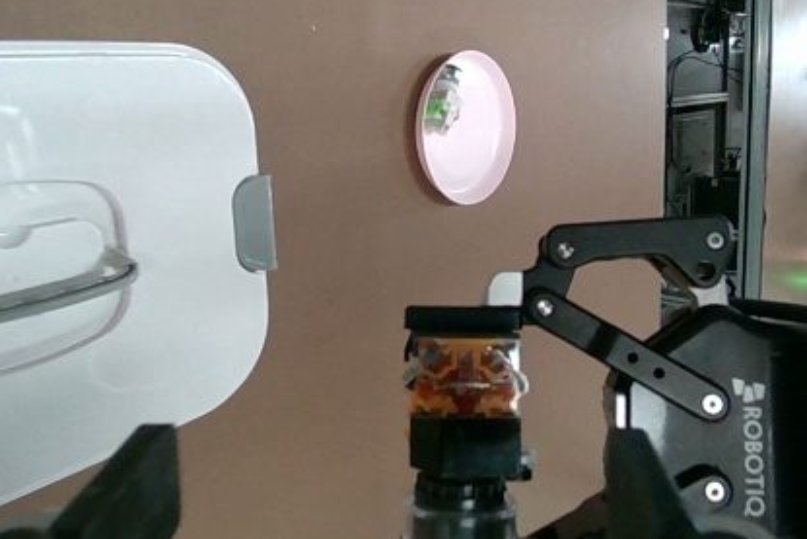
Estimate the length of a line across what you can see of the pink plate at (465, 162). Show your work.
Physical span ≈ 17.9 cm
Edges: (465, 51), (465, 203)
Span in the image = 203 − 51 = 152 px
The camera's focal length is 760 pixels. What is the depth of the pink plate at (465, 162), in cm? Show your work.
Depth = focal length × physical span ÷ span in the image = 760 × 17.9 ÷ 152 = 89.5 cm
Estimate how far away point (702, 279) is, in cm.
21.2
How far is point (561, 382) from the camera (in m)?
1.152
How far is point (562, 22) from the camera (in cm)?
107.5
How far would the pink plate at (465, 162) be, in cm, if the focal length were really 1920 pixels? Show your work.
Depth = focal length × physical span ÷ span in the image = 1920 × 17.9 ÷ 152 = 226.1 cm
